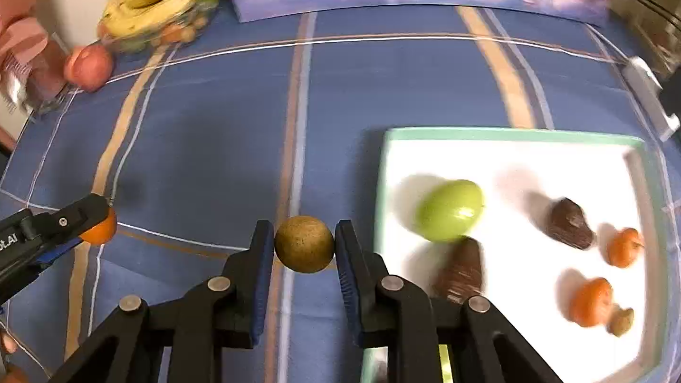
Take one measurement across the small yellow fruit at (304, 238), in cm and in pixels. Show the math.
Real size ≈ 2.6 cm
Opposite edges: (304, 215), (304, 272)
Size in the image = 272 - 215 = 57 px
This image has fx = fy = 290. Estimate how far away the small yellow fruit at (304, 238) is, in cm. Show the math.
Distance = focal length * real size / size in the image = 290 * 2.6 / 57 = 13.2 cm
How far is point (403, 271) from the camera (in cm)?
17.7
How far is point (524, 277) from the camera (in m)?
0.148
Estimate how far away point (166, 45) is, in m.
0.390
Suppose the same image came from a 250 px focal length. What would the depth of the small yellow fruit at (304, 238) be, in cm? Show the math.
Distance = focal length * real size / size in the image = 250 * 2.6 / 57 = 11.4 cm
